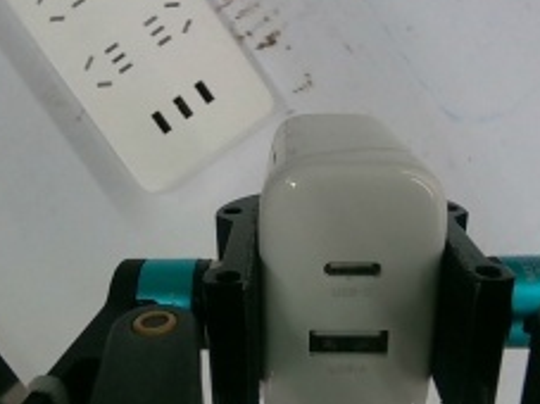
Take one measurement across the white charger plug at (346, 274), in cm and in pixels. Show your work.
Actual size ~ 2.9 cm
Edges: (265, 274), (438, 274)
Apparent size = 438 - 265 = 173 px
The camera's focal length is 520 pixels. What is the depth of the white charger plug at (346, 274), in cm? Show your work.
Depth = focal length * actual size / apparent size = 520 * 2.9 / 173 = 8.7 cm
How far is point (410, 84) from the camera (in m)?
0.31
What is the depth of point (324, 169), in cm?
8.1
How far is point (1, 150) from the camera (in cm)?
29.9
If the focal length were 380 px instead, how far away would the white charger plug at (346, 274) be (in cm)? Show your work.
Depth = focal length * actual size / apparent size = 380 * 2.9 / 173 = 6.4 cm
